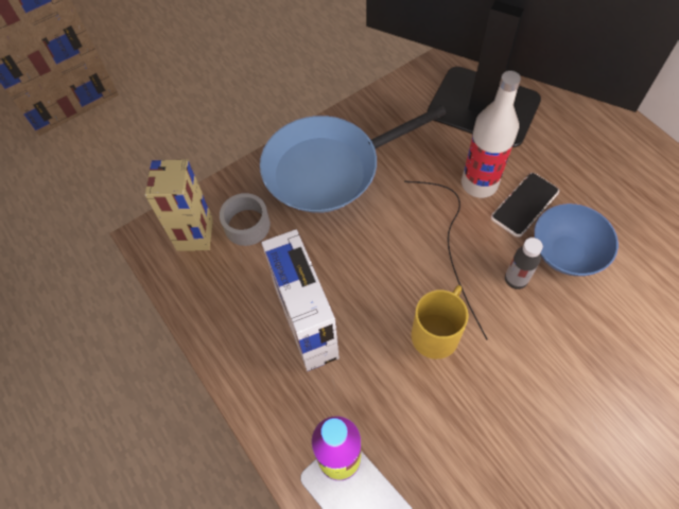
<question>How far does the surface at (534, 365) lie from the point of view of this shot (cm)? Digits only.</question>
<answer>108.6</answer>
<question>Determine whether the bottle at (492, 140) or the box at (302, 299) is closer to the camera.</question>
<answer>box</answer>
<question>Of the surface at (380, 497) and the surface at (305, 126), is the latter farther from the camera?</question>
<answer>yes</answer>
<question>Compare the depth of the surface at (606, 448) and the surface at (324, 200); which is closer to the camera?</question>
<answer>surface at (606, 448)</answer>
